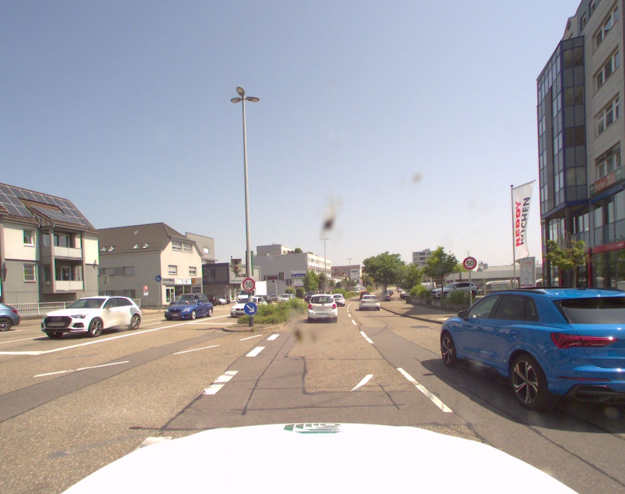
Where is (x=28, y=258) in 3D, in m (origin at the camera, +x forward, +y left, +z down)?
(30.26, 24.94, 1.09)

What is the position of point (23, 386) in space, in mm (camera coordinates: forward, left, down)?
(5760, 5050, 2395)

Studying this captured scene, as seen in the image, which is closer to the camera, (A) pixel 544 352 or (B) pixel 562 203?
(A) pixel 544 352

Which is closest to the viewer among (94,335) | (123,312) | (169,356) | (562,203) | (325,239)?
(169,356)

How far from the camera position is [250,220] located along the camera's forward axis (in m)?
15.7

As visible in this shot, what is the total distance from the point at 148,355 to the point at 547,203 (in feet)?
117

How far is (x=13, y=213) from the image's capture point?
2998cm

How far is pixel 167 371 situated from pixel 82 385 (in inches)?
58.5

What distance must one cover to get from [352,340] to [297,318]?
34.3 ft

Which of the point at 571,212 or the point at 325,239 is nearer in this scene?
the point at 571,212

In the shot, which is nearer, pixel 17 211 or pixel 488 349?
pixel 488 349

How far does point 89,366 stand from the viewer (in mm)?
7482

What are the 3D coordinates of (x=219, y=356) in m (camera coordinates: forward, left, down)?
(8.50, 2.37, 2.74)

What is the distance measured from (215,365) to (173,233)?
48.9 metres

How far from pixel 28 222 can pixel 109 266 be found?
63.2 feet

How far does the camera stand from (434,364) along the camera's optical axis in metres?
7.23

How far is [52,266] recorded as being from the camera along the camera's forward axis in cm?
3081

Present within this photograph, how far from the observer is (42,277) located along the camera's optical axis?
31040 mm

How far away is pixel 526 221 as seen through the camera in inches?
757

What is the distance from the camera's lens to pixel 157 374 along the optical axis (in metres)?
6.55

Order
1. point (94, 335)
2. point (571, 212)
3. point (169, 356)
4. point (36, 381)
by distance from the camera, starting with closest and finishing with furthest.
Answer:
point (36, 381) → point (169, 356) → point (94, 335) → point (571, 212)

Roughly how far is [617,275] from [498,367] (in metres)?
24.8

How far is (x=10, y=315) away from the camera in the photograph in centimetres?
1607
